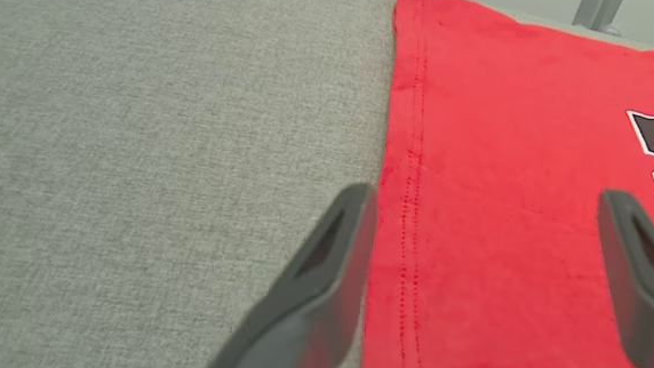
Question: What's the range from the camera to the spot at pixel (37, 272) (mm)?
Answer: Approximately 197 millimetres.

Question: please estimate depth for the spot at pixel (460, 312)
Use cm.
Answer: Depth: 19.0 centimetres.

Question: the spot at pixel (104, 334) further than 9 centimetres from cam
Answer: yes

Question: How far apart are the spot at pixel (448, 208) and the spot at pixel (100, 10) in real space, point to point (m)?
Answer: Somewhere around 0.207 metres.

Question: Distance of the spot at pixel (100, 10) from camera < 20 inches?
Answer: yes

